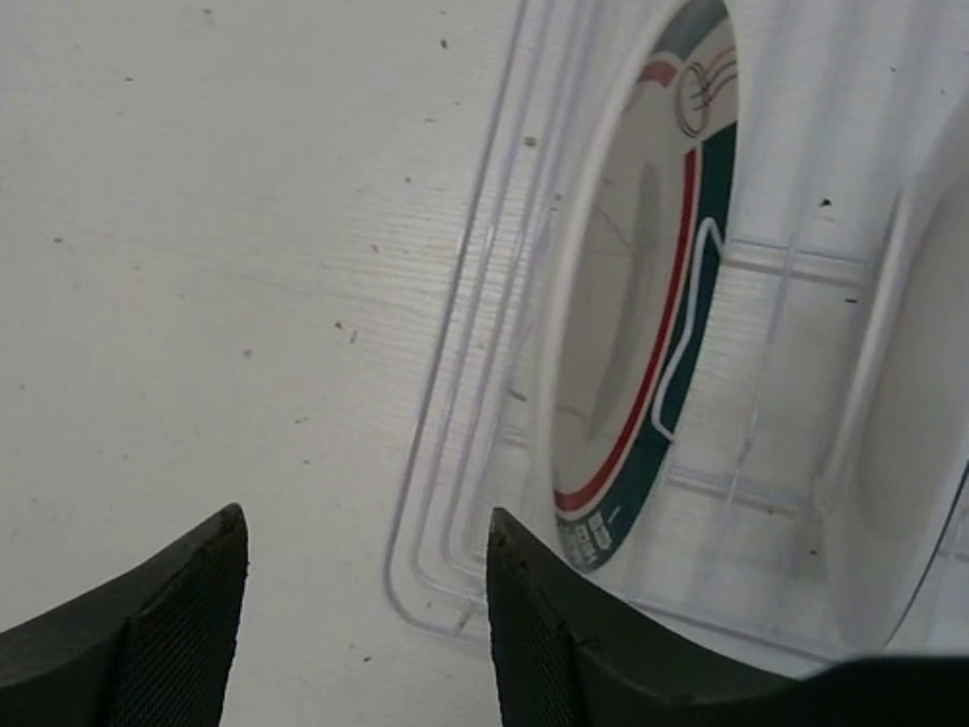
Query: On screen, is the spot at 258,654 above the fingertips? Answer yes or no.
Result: no
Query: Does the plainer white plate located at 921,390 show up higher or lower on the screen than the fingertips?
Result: higher
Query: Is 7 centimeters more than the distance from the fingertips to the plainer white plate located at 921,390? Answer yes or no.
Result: no
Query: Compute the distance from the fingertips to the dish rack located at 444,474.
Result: around 24.8 centimeters
